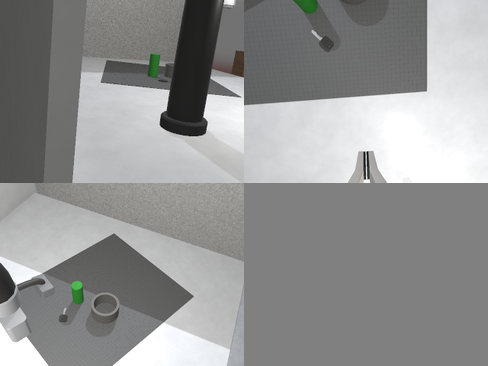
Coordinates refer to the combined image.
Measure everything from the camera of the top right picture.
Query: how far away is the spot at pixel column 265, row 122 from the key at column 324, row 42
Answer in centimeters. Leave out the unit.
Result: 24.2
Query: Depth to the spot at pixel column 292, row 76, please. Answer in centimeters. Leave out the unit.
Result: 28.3
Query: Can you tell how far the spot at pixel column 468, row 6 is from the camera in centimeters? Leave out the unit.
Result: 27.4
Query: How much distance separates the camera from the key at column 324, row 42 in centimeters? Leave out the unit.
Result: 27.1
